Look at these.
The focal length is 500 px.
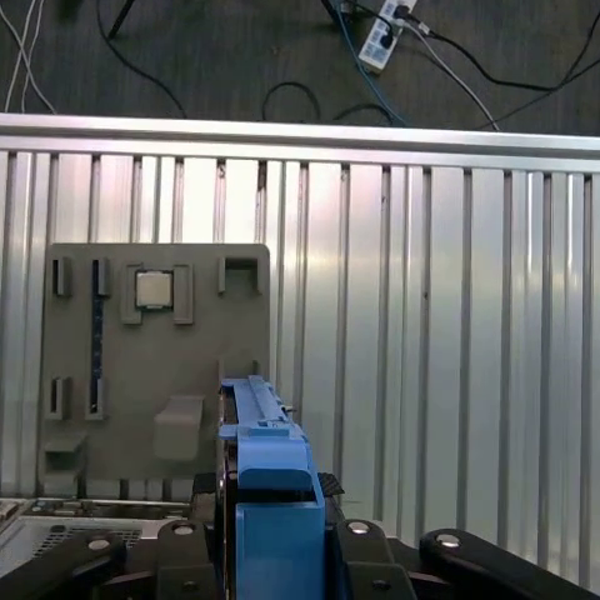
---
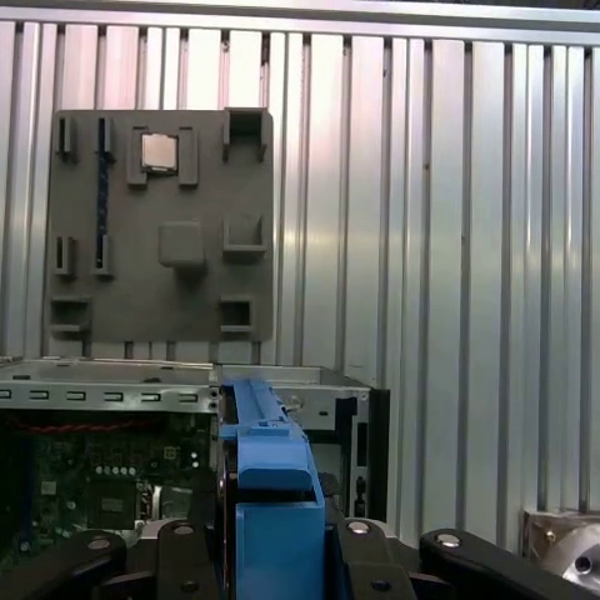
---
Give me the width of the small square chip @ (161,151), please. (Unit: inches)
roughly 1.3 in
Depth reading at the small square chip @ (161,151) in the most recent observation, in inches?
roughly 18.0 in
